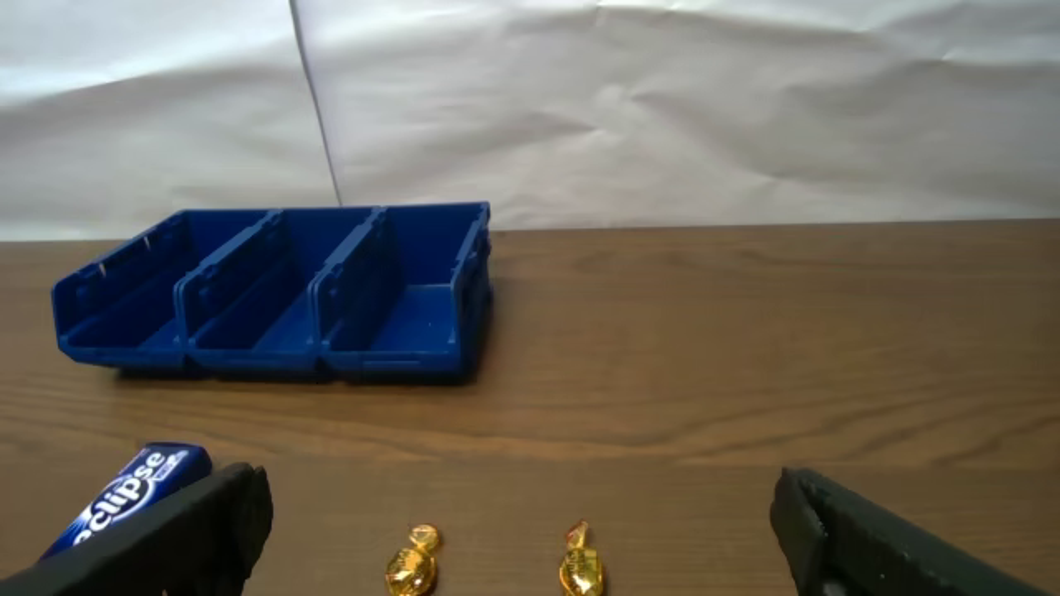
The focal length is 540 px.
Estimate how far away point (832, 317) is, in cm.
42.8
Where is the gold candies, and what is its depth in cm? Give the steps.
Pixel: (411, 562)
Opposite edges: (393, 558), (436, 563)
Size in pixels = sqrt((436 - 393)^2 + (563 - 558)^2) = 43 px
Real size ≈ 2.1 cm
Depth = focal length * real size / size in pixels = 540 * 2.1 / 43 = 26.4 cm
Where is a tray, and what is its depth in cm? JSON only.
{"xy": [406, 338], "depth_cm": 43.2}
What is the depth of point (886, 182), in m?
0.54
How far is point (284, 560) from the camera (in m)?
0.27
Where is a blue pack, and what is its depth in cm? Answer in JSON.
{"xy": [134, 494], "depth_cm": 28.3}
